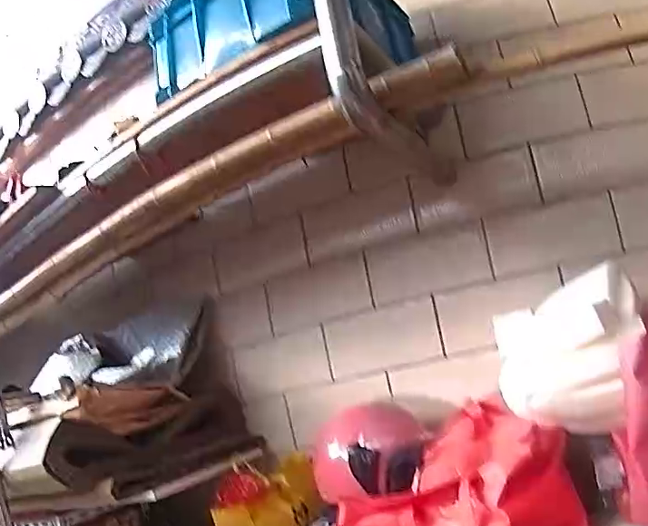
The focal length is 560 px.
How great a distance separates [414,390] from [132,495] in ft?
2.064

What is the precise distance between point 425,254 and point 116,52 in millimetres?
1177

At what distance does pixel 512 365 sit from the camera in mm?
883

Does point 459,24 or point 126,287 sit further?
point 126,287

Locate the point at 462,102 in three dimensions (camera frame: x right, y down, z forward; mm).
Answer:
(285, -370, 1202)

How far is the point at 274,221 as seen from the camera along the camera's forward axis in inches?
54.87

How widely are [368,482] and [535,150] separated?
75.1 centimetres

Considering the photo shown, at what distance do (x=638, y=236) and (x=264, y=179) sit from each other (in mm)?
889

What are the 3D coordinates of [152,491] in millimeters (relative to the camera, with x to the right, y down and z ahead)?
(-344, 402, 970)

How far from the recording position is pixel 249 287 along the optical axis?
140.9cm

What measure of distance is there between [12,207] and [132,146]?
365 mm

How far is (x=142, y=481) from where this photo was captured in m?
0.984

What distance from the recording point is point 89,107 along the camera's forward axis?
1799mm

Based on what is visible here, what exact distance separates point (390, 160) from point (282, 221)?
302mm

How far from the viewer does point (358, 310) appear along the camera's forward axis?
125.9cm

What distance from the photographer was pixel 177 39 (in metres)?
0.978

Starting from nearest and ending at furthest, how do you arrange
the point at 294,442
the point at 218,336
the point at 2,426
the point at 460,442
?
the point at 460,442 < the point at 2,426 < the point at 294,442 < the point at 218,336

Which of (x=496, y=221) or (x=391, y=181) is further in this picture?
(x=391, y=181)

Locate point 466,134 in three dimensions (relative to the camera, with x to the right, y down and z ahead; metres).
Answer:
(0.295, -0.290, 1.187)

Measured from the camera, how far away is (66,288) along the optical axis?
4.051 feet

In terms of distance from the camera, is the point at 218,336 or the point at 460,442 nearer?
the point at 460,442

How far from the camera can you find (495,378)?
3.593ft

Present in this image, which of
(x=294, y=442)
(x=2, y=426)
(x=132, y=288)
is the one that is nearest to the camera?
(x=2, y=426)
